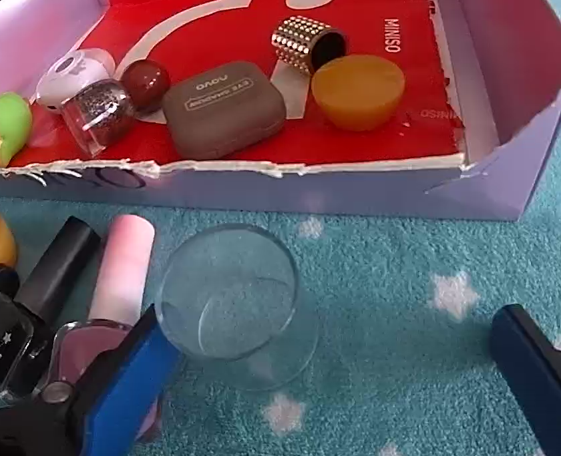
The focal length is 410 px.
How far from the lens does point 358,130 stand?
0.502 ft

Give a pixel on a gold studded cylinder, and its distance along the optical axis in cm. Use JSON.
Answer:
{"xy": [309, 46], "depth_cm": 16.3}

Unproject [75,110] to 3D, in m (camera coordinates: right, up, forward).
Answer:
(-0.095, 0.050, 0.164)

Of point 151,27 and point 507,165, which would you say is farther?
point 151,27

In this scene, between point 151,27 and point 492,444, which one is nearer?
point 492,444

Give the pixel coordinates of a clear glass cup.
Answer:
(236,303)

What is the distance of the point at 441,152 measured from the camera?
14.4 centimetres

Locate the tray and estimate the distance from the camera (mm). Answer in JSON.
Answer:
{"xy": [499, 193], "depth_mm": 110}

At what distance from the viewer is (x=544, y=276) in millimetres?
112

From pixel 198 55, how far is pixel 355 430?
0.205 m

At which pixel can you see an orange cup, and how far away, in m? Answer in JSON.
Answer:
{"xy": [357, 89], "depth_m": 0.148}

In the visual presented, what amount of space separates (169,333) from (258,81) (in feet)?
0.361

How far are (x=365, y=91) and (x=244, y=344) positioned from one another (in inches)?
4.09

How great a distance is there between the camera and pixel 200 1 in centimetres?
26.0

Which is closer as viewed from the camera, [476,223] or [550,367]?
[550,367]

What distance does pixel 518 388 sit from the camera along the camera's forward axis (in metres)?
0.084

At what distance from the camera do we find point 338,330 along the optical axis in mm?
119

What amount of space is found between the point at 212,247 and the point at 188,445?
0.198 feet

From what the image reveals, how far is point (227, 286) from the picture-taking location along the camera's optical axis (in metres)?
0.100

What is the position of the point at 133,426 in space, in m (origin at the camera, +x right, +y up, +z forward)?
(-0.035, -0.046, 0.084)

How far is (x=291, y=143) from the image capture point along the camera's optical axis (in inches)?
6.36
